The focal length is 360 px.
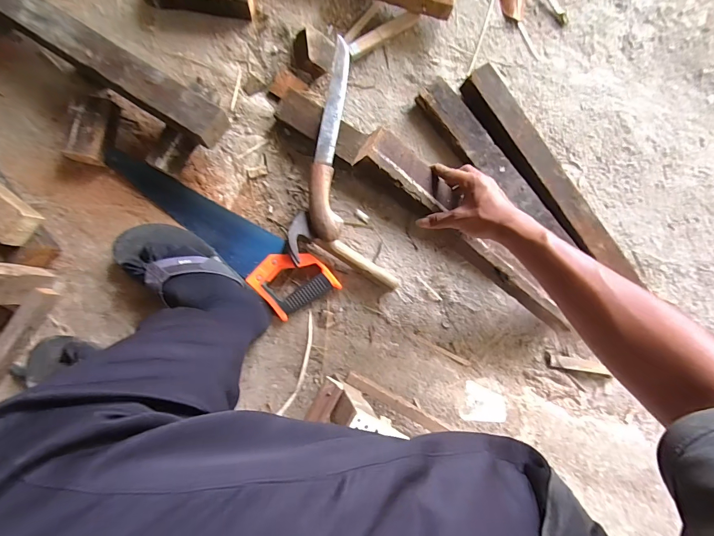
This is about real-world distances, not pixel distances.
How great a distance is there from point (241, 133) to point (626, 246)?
2.623 feet

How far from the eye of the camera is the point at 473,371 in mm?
689

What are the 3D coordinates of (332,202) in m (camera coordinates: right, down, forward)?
(-0.046, -0.124, 0.692)

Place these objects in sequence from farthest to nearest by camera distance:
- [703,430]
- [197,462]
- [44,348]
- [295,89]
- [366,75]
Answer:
1. [366,75]
2. [295,89]
3. [44,348]
4. [703,430]
5. [197,462]

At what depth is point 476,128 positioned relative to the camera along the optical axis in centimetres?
69.7

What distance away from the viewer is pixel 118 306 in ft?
1.99

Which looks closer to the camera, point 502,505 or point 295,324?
point 502,505

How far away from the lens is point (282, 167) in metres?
0.69

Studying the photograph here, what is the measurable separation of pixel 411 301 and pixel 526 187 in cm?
30.7

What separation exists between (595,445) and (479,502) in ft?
1.81

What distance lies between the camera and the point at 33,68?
0.65m

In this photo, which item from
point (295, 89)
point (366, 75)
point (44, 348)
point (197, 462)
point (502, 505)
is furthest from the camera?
point (366, 75)

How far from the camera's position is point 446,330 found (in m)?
0.70

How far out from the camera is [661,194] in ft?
2.49

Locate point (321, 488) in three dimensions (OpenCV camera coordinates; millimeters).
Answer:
(-23, 140, 232)

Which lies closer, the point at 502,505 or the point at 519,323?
the point at 502,505

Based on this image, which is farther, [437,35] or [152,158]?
[437,35]

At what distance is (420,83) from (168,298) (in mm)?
615

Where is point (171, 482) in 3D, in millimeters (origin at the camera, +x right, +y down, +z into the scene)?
(-100, 115, 196)

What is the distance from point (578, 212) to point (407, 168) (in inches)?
15.58

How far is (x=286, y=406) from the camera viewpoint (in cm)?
65.2

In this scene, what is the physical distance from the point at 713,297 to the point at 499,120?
22.66 inches

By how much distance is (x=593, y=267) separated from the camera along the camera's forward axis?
37.3 cm
